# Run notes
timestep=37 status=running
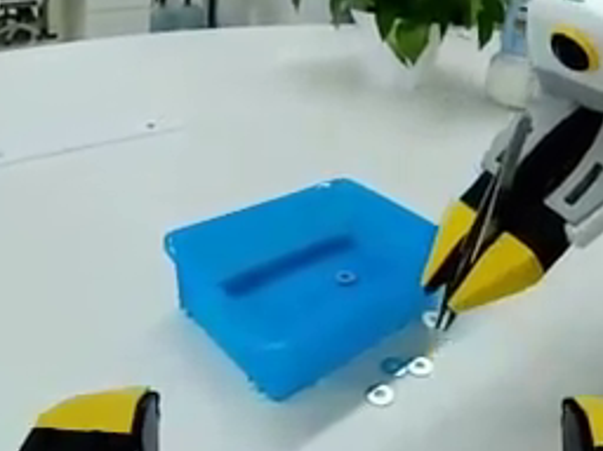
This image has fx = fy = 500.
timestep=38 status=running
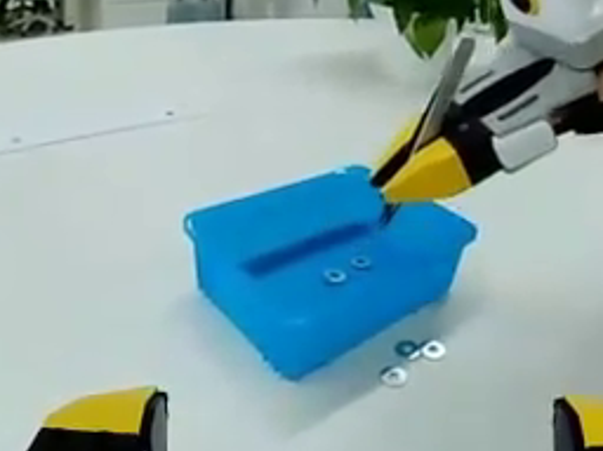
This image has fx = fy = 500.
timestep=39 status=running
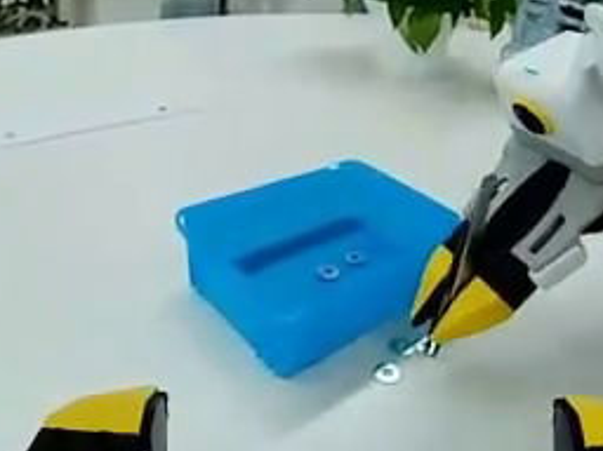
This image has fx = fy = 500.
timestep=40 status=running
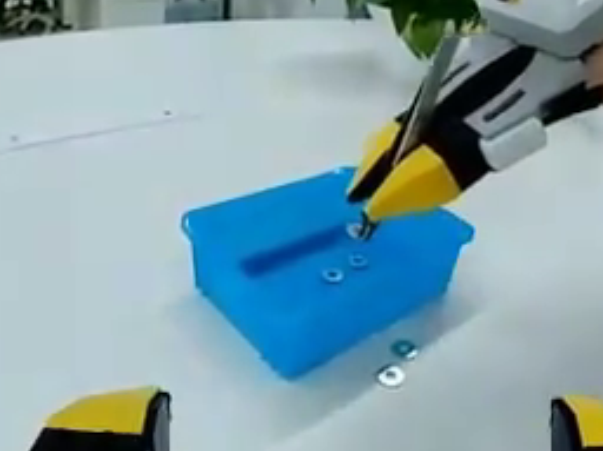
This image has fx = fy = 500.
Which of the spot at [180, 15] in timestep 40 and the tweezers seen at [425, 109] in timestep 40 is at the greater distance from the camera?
the spot at [180, 15] in timestep 40
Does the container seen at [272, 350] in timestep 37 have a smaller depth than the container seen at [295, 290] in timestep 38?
yes
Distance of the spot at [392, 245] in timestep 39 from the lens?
approx. 0.388m
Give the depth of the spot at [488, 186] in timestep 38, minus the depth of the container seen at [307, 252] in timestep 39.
0.131m
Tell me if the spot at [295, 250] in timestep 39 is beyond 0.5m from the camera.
no
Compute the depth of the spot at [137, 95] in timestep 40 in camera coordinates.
approx. 0.653m
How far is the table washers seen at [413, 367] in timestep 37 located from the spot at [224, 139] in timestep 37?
approx. 0.373m
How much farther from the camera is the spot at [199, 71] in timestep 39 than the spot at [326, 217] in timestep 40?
0.344m
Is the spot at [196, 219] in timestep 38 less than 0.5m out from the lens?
yes
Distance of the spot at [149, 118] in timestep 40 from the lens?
approx. 0.582m
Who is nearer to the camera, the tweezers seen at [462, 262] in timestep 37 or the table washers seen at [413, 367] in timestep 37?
the tweezers
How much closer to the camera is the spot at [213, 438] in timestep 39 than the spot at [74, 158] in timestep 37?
0.265m
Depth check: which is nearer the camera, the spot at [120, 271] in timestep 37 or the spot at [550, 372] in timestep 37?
the spot at [550, 372] in timestep 37
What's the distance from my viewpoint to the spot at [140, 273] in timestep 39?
approx. 0.340m
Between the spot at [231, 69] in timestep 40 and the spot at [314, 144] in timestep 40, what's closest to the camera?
the spot at [314, 144] in timestep 40
